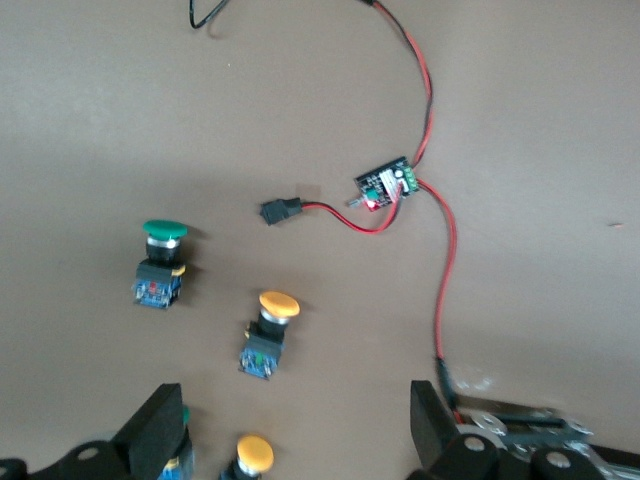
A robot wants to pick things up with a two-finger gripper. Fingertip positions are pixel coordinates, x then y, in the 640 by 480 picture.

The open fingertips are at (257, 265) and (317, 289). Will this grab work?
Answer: No

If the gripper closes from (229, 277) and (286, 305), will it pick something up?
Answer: No

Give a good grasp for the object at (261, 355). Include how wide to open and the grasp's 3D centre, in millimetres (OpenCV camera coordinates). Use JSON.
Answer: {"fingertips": [[239, 320], [295, 341]], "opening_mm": 59, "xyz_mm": [-55, 85, 383]}

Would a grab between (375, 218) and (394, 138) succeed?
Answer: No

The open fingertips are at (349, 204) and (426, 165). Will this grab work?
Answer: Yes

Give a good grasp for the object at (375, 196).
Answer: [[351, 207], [424, 161]]

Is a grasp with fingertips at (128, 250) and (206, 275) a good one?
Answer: Yes

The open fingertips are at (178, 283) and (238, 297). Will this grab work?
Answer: No

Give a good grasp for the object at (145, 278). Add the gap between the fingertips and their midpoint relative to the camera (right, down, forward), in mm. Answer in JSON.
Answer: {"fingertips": [[137, 256], [197, 268]], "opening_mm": 59, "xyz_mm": [-151, 18, 373]}

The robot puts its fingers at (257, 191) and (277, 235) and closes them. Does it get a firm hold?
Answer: Yes

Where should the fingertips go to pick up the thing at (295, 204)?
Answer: [[275, 187], [289, 229]]

